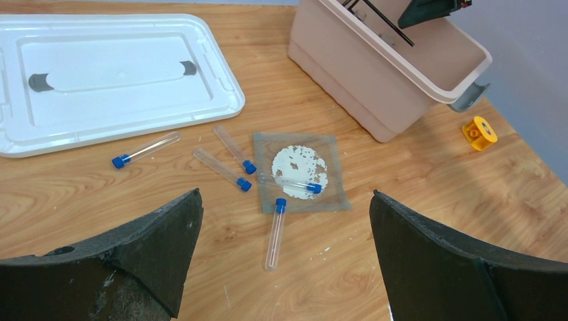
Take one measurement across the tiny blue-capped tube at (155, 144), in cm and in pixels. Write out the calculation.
Physical size ≈ 8.6 cm
Edges: (113, 165), (179, 133)
Apparent size = √((179 - 113)² + (165 - 133)²) = 73 px
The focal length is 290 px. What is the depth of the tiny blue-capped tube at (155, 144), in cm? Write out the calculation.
Depth = focal length × physical size / apparent size = 290 × 8.6 / 73 = 34.2 cm
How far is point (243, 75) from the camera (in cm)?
47.4
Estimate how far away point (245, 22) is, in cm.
54.6
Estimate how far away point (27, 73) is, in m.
0.353
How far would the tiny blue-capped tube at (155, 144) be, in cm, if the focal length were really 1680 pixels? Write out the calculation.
Depth = focal length × physical size / apparent size = 1680 × 8.6 / 73 = 197.9 cm
